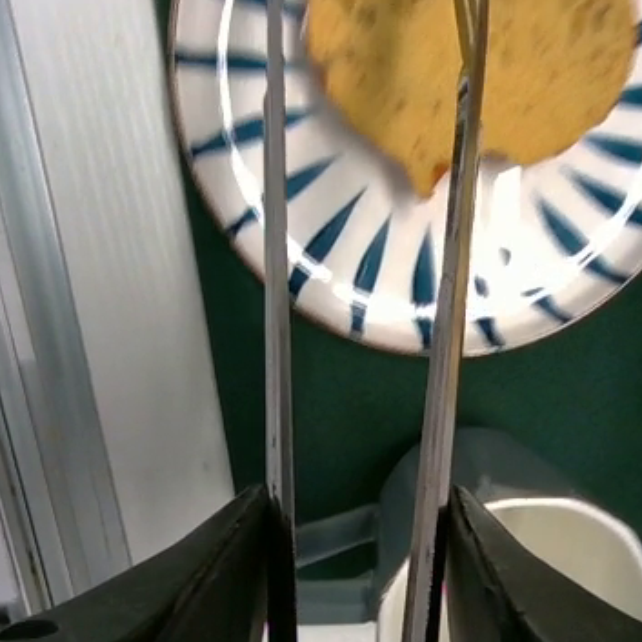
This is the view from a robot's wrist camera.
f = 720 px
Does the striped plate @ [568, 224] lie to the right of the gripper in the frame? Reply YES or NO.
YES.
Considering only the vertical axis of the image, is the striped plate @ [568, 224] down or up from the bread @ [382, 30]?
Down.
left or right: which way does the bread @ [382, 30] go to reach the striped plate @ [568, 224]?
Right.
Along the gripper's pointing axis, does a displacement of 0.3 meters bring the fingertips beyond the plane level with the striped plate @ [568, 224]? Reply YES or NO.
YES.
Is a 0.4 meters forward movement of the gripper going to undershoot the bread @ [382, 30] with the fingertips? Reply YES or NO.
NO.
